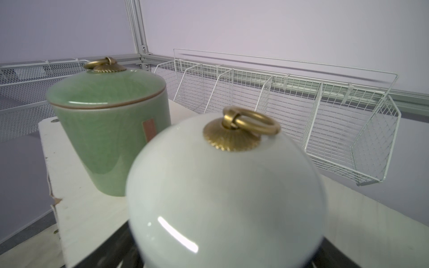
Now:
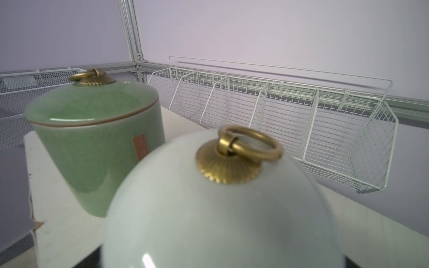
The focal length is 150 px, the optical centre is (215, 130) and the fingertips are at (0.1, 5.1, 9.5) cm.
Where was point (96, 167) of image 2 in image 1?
[110, 148]
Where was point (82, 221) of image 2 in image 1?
[96, 199]
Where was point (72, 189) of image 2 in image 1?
[87, 169]
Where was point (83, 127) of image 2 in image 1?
[99, 110]
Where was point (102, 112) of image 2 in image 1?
[116, 97]
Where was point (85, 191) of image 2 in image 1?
[99, 172]
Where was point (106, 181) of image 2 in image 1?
[119, 162]
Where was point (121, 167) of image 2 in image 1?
[131, 150]
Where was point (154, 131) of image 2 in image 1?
[161, 117]
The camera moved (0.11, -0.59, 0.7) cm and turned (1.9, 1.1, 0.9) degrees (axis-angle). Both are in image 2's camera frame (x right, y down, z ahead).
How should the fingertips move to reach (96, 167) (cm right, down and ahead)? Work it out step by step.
Same point in image 1: (110, 148)
Lens distortion: small, but non-square pixels can throw off triangulation
Estimated depth ≈ 9.8 cm
Right of the camera = (x − centre x) × depth / focal length = (96 − 215) × 9.8 / 150 = -7.8 cm
Down from the camera = (y − centre y) × depth / focal length = (167 − 130) × 9.8 / 150 = 2.4 cm
Offset = (right, down, depth) − fingertips = (-7.8, 2.4, 9.8) − (0.1, 5.1, 9.5) = (-7.9, -2.7, 0.3) cm
Between the fingers? no
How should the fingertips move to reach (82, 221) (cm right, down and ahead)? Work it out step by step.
Same point in image 1: (96, 199)
Lens distortion: small
Without the rotation = (96, 199) rotated by (-1.9, -1.1, -0.9) degrees = (90, 208)
Parallax in y = 208 − 221 = -13 px
Pixels from centre = 208 − 130 = 78 px
Depth = (focal length × move down − pixels from centre × move ahead) / parallax = (150 × (-0.59) − 78 × 0.7) / (-13) = (-88.5 − 54.6) / (-13) = -143.1 / (-13) = 11.0 cm
Right of the camera ≈ -9.8 cm
Down from the camera ≈ 6.3 cm
Offset = (right, down, depth) − fingertips = (-9.8, 6.3, 11.0) − (0.1, 5.1, 9.5) = (-9.9, 1.2, 1.5) cm
Between the fingers? no
